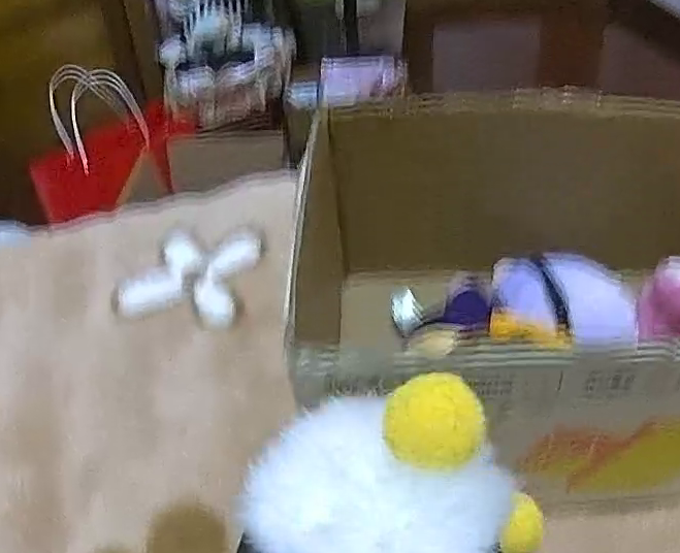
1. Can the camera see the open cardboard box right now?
Yes.
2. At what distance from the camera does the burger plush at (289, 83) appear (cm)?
No burger plush in this image.
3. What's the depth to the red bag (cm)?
About 79.5 cm.
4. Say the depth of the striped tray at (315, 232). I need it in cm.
No striped tray in this image.
